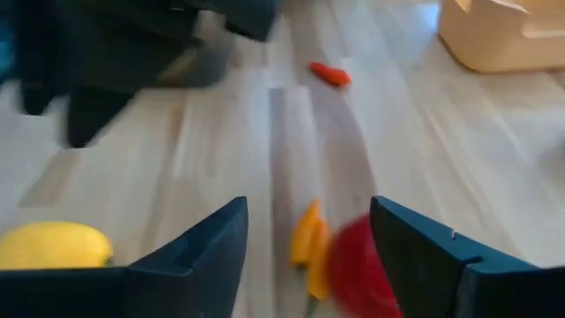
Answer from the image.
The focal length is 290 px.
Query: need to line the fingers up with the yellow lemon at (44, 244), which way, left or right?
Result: Left
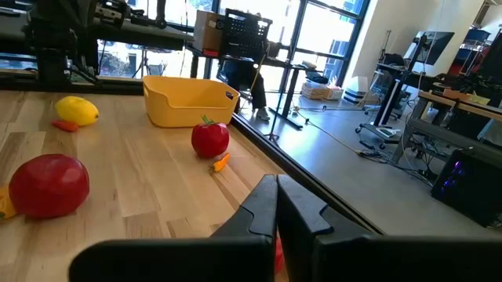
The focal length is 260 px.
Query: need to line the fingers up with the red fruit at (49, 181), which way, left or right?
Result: Left
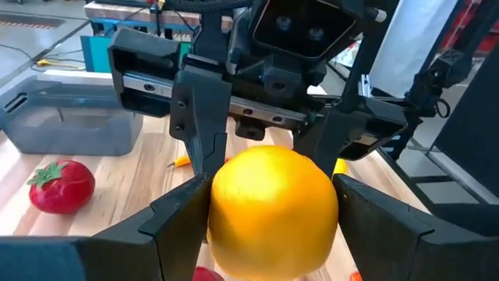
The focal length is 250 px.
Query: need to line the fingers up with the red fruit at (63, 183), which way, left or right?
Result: Left
